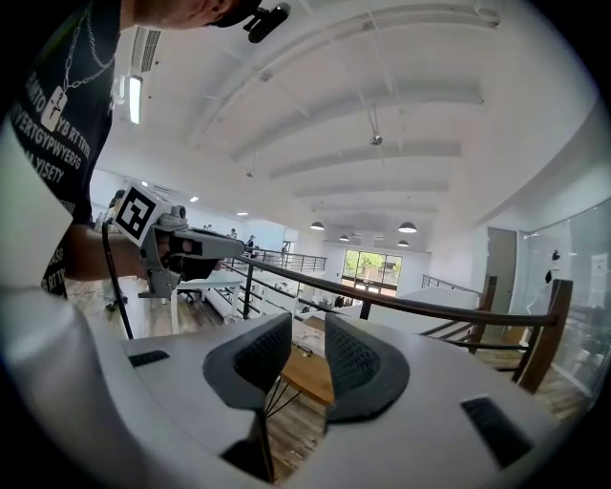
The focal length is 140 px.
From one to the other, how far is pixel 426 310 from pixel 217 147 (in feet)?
17.462

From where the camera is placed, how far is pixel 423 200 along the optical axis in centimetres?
431.0

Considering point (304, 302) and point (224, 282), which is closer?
point (304, 302)

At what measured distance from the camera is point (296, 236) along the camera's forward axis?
6.935 meters

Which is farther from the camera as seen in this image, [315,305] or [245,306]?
[245,306]

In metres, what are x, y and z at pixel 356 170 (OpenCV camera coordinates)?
(1.584, -2.290, 4.015)

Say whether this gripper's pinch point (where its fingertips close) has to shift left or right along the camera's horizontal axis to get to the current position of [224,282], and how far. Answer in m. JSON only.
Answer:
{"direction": "left", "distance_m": 0.933}

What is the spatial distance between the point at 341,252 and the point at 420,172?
486.1 centimetres

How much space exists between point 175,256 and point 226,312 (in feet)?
7.804

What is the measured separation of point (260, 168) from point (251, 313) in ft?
15.990

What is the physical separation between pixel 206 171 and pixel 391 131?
19.198 feet

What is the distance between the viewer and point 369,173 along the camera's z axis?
13.164ft

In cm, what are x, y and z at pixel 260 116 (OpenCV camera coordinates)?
(-97.1, -275.3, 242.2)

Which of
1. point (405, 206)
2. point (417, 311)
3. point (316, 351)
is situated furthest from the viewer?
point (405, 206)

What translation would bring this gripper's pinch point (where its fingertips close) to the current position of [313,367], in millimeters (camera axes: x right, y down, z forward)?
(46, 518, 443)

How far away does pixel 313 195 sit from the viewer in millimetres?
5872

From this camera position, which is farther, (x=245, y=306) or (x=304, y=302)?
(x=245, y=306)

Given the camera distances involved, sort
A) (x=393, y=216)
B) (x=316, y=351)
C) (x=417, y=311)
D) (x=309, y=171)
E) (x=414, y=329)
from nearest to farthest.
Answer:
(x=316, y=351) → (x=417, y=311) → (x=414, y=329) → (x=309, y=171) → (x=393, y=216)

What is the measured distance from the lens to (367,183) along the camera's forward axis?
470.0 cm

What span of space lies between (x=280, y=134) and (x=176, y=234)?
147.90 inches

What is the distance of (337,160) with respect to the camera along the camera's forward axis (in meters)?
3.681

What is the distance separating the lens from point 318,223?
5714 mm

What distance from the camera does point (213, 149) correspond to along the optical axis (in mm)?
3356

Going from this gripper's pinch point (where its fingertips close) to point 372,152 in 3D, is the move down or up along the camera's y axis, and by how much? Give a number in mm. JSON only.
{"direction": "up", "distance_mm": 2423}

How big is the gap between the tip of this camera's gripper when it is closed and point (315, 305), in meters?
1.240

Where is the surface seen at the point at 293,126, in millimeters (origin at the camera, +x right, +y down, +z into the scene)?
(-255, -2580, 2619)

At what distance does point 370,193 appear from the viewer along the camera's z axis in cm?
498.5
